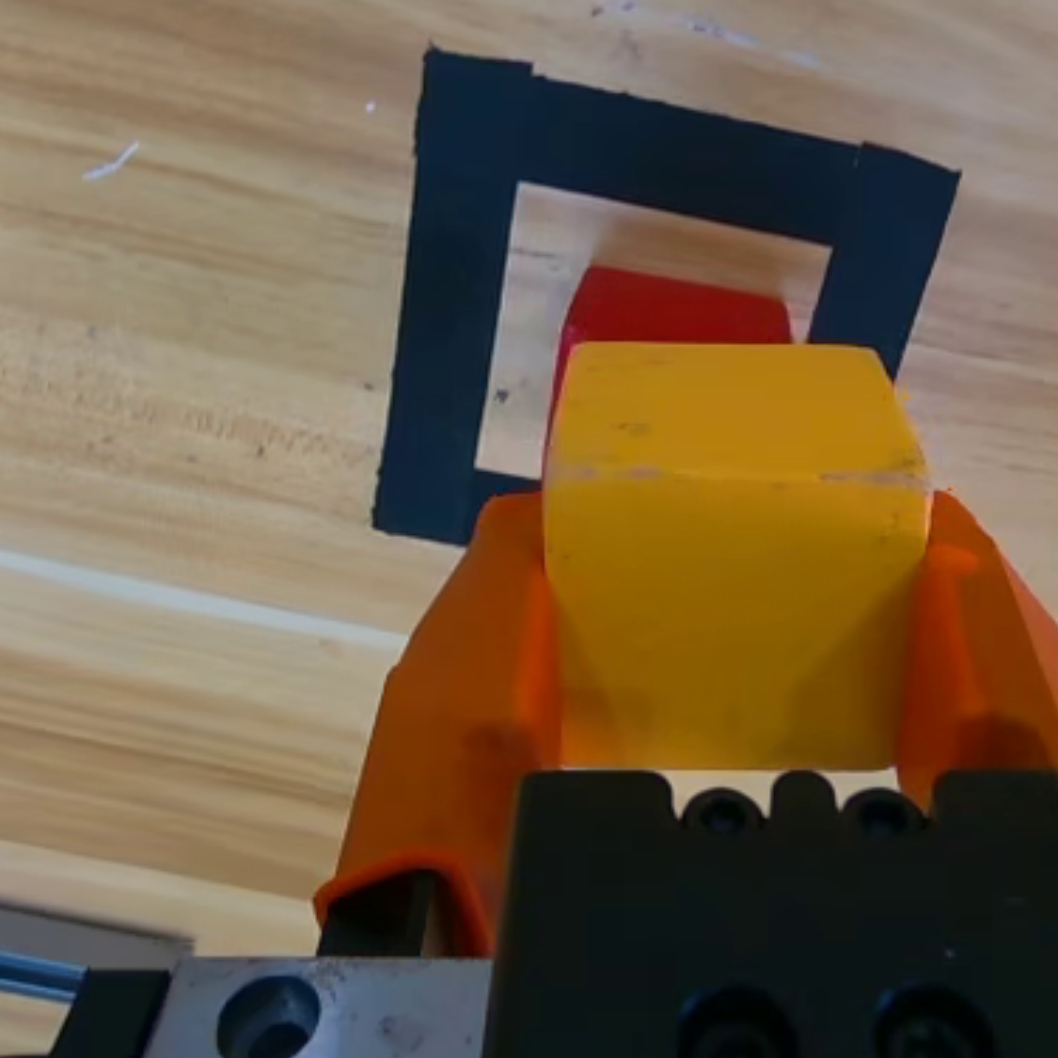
[INFO] gripper opening for the yellow cube: 0.042 metres.
[INFO] the yellow cube depth value: 0.120 metres.
